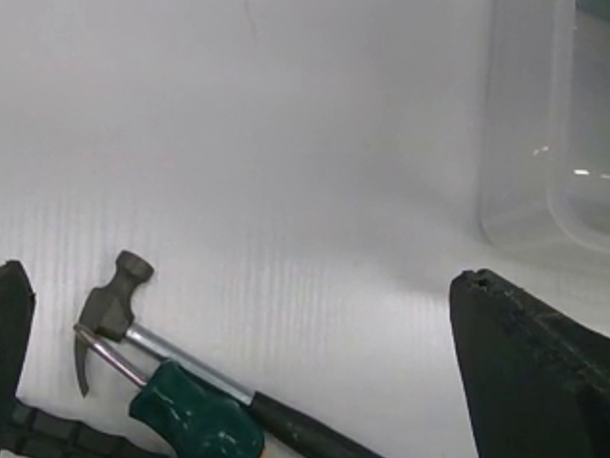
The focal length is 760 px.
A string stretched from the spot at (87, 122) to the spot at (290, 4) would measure 122 millimetres.
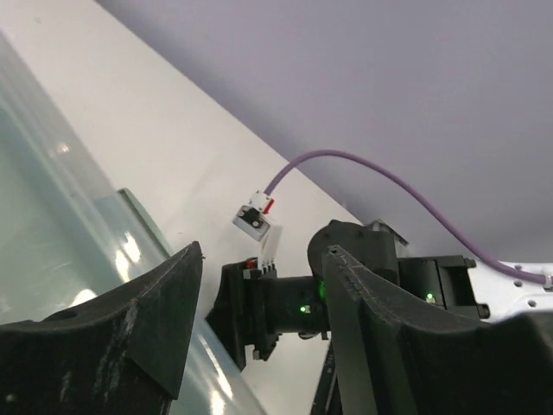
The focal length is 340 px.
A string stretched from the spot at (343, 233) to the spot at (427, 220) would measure 473 millimetres.
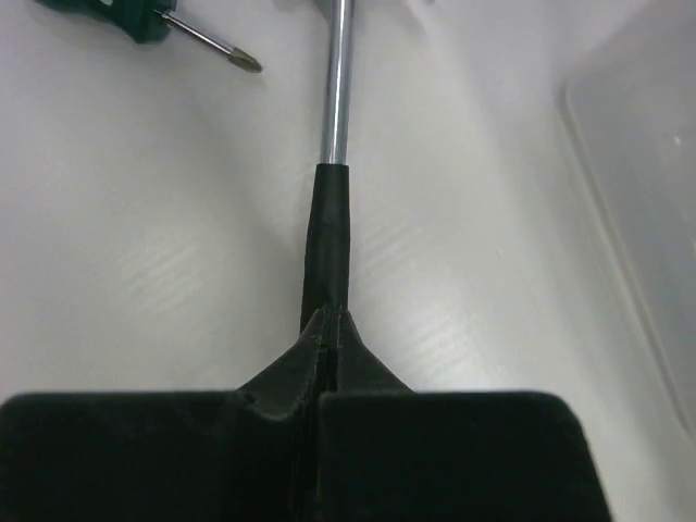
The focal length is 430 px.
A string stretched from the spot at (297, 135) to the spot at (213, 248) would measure 57 millimetres.
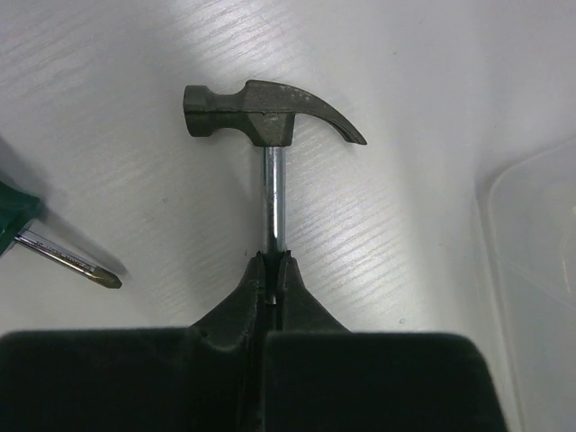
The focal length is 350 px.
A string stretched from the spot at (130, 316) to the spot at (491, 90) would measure 178 millimetres.
